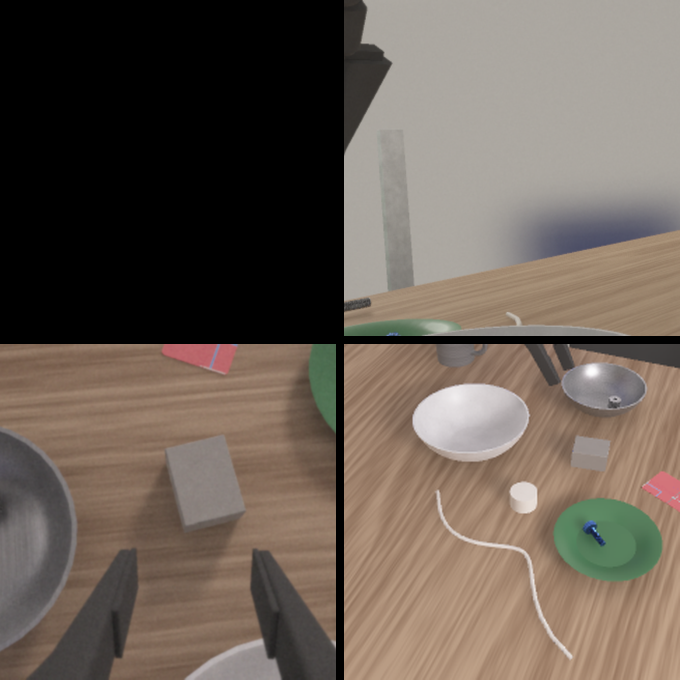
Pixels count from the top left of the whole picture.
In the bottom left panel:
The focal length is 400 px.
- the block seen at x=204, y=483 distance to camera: 26.0cm
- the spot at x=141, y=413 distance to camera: 30.3cm
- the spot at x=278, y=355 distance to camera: 30.9cm
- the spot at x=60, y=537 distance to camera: 27.0cm
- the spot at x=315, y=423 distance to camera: 29.8cm
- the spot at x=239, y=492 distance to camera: 25.8cm
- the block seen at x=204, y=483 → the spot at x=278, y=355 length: 13.0cm
